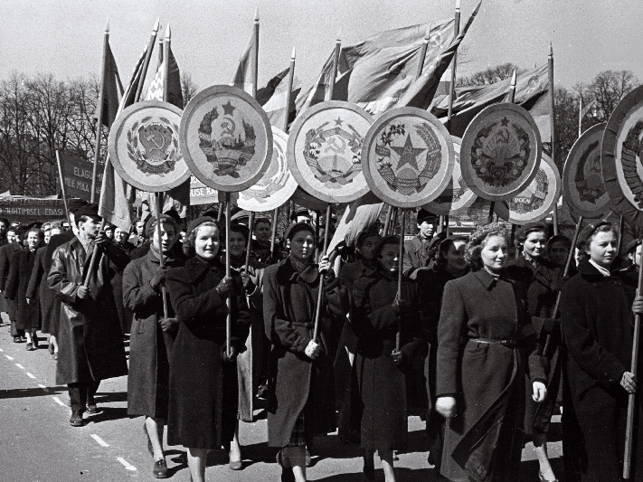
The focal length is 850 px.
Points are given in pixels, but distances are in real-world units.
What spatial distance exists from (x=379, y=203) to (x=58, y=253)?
3100 mm

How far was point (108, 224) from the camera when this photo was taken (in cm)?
1259

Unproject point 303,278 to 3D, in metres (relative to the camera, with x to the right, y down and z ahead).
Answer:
(-0.13, 0.27, 5.98)

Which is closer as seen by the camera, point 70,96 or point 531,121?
point 531,121

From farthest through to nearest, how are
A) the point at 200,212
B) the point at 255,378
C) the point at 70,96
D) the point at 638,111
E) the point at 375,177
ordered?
the point at 70,96
the point at 200,212
the point at 255,378
the point at 375,177
the point at 638,111

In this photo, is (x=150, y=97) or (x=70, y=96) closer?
(x=150, y=97)

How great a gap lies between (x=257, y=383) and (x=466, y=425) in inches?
127

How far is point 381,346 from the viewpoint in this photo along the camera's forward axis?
6115 mm

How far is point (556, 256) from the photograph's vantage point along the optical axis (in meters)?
7.14

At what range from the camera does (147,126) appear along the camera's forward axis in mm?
6905

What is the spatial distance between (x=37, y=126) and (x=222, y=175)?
123 ft

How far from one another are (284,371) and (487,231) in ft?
5.68

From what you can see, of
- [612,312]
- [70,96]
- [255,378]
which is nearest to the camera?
[612,312]

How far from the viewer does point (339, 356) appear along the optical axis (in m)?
7.44

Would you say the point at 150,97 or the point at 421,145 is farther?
the point at 150,97

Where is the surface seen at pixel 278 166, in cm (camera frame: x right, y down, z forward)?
(-46, -79, 899)

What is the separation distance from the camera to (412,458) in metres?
6.88

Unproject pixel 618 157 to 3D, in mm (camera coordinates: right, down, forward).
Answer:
(1567, -439, 4473)

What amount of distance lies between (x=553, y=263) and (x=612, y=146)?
2509mm

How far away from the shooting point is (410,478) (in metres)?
6.27

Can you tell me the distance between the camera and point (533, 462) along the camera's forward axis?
22.1 ft

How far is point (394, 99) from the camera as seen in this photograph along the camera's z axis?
32.2 ft

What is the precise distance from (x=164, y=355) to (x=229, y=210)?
4.92 ft
